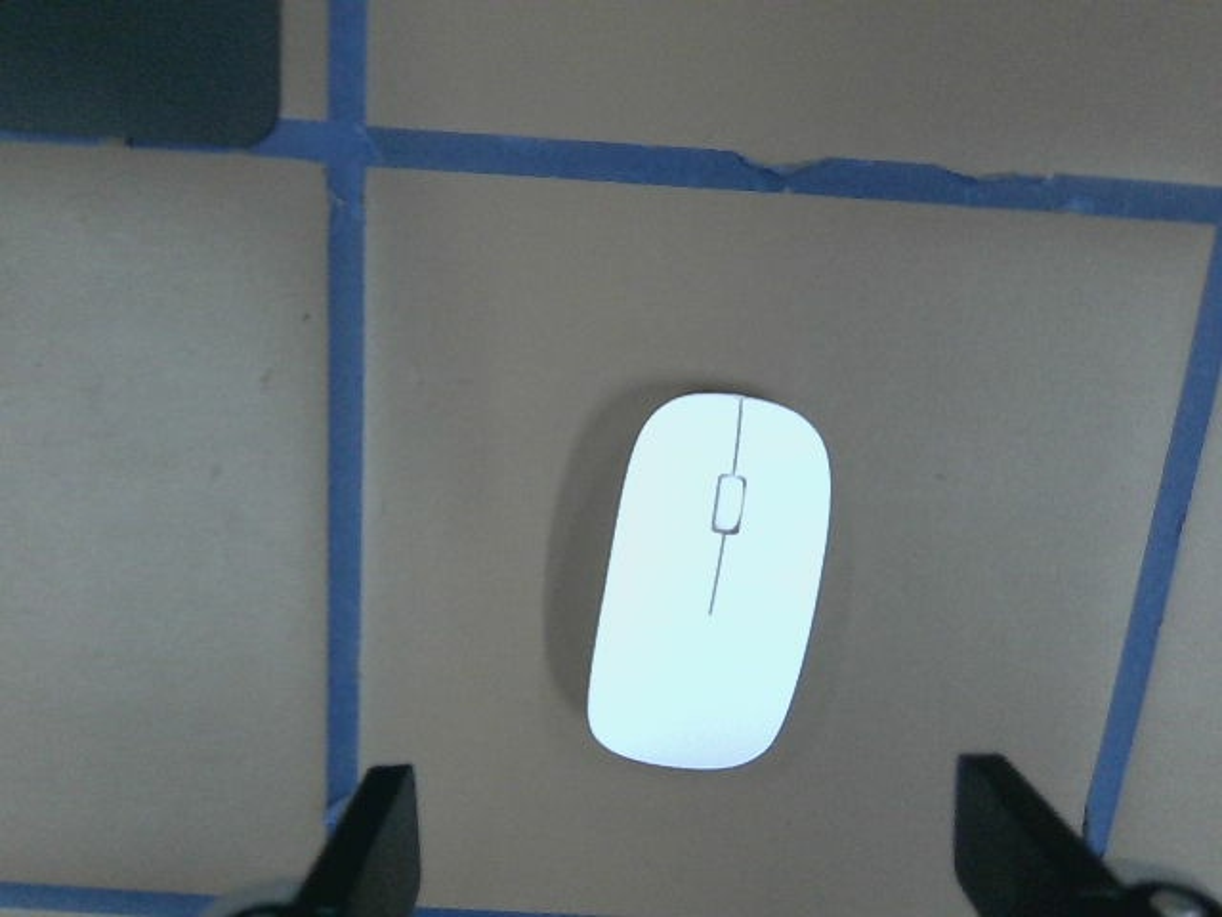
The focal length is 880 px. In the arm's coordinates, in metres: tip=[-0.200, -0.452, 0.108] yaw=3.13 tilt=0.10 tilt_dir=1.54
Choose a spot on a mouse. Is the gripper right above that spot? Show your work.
Mouse: pixel (718, 543)
Spot straight below the gripper: (660, 616)
Offset right in the picture ≈ 0.016 m
Offset up in the picture ≈ 0.021 m
Picture right, in the arm's axes = (cos(yaw), sin(yaw)) = (cos(3.13), sin(3.13)) = (-1.000, 0.012)
Picture up, in the arm's axes = (-sin(yaw), cos(yaw)) = (-0.012, -1.000)
Move = offset right * picture right + offset up * picture up = 0.016 * (-1.000, 0.012) + 0.021 * (-0.012, -1.000) = (-0.016, -0.021) m
Goal = tip + move = (-0.200, -0.452) + (-0.016, -0.021) = (-0.216, -0.473) m
Distance to move = sqrt((-0.016)^2 + (-0.021)^2) = 0.026 m
Lined up (within 0.02 m)? 0.026 >= 0.02, so no
